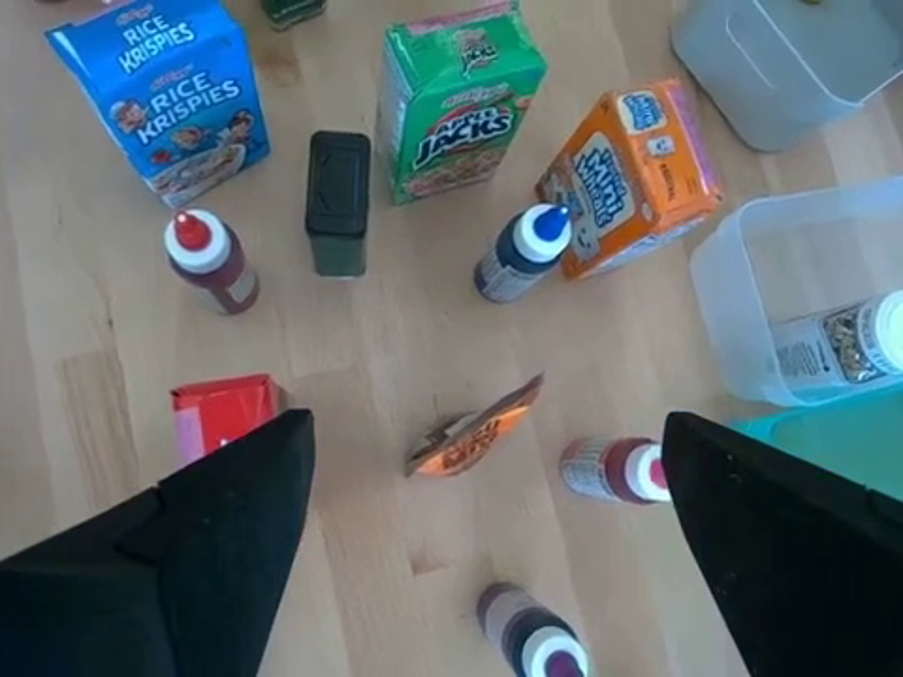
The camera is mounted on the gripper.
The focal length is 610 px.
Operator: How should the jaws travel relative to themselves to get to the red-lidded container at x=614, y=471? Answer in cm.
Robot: 8.0 to the right / 12.2 down / 17.6 forward
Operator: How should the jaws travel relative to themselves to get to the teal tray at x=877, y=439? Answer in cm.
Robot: 29.6 to the right / 16.2 down / 27.7 forward
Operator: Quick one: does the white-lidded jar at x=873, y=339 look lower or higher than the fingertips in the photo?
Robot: higher
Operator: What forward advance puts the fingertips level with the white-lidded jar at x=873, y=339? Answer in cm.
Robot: 20.3
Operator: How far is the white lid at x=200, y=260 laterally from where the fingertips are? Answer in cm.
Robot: 12.1 to the left
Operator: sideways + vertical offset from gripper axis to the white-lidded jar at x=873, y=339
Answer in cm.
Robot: 21.9 to the right / 5.9 down
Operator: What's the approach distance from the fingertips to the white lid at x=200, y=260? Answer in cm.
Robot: 18.1
